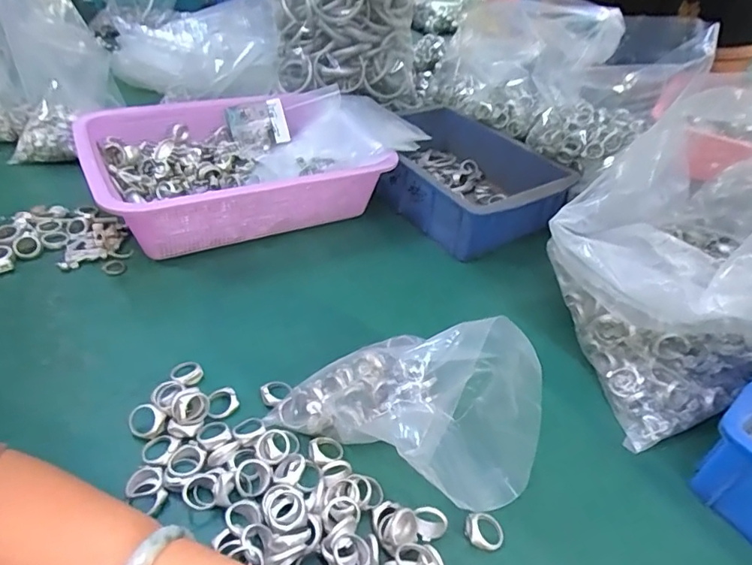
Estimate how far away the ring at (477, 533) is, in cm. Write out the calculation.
Edges: (465, 532), (503, 532)
Real size: about 2.4 cm
Size in the image = 503 - 465 = 38 px
Focal length: about 500 px
Depth = focal length * real size / size in the image = 500 * 2.4 / 38 = 31.6 cm
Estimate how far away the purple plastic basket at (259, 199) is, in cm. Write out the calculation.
Edges: (90, 191), (397, 154)
Real size: about 36.0 cm
Size in the image = sqrt((397 - 90)^2 + (191 - 154)^2) = 309 px
Depth = focal length * real size / size in the image = 500 * 36.0 / 309 = 58.3 cm
